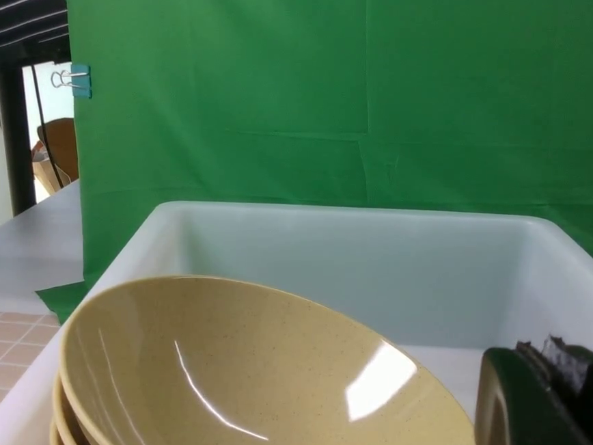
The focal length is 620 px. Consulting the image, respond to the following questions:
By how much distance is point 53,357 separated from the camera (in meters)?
0.352

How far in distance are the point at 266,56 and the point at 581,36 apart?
1.011 ft

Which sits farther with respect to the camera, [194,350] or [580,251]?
[580,251]

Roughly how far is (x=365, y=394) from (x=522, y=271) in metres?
0.313

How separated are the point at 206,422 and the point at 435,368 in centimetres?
33.8

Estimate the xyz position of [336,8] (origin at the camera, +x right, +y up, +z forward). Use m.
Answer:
(0.039, 0.210, 0.613)

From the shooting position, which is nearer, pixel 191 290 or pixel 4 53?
pixel 191 290

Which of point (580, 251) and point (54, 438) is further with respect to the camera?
point (580, 251)

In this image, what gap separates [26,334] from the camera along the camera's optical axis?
0.669 metres

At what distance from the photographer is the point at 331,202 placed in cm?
67.1

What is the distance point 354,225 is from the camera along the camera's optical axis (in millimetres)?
634

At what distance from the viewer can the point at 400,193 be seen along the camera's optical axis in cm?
66.2

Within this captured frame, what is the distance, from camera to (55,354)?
13.99 inches

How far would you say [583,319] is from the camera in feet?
1.605

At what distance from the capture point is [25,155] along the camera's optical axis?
1392mm

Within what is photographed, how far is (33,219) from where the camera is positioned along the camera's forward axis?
1031mm

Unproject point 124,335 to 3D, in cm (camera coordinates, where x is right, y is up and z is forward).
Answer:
(-9.3, -6.2, 33.5)

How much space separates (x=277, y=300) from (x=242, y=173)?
0.287 metres

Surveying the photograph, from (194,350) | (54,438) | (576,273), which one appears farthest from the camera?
(576,273)

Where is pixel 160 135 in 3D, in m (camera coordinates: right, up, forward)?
(-0.147, 0.094, 0.670)

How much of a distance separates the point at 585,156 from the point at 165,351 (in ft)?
1.597

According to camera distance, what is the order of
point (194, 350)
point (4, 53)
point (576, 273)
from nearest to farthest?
point (194, 350) < point (576, 273) < point (4, 53)

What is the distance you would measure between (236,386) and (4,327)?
42.0cm
